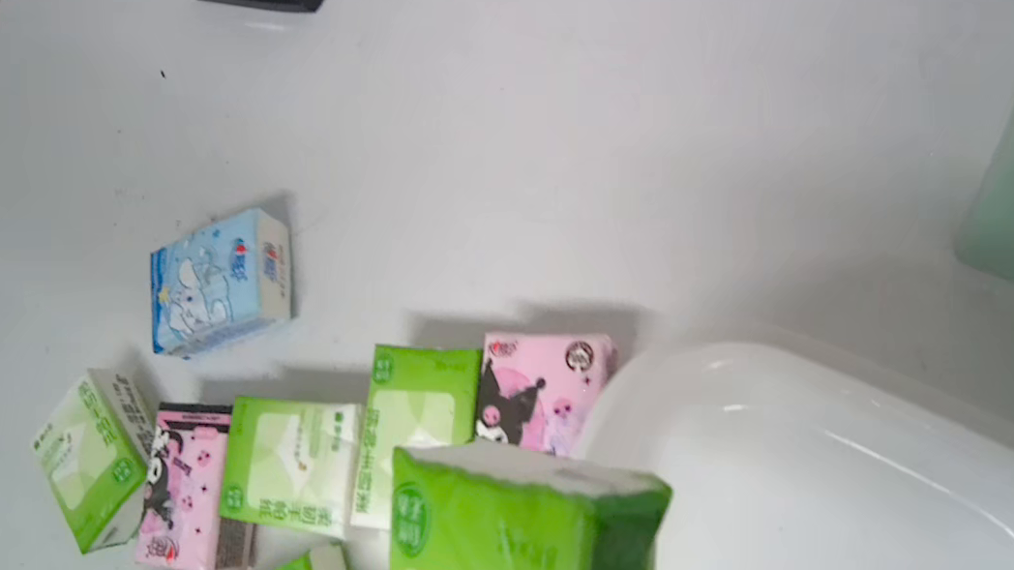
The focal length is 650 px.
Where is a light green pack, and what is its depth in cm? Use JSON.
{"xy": [291, 441], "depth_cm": 28.2}
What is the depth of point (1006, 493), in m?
0.21
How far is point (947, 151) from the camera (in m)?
0.23
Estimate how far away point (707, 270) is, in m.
0.26
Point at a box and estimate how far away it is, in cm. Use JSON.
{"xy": [221, 272], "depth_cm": 31.7}
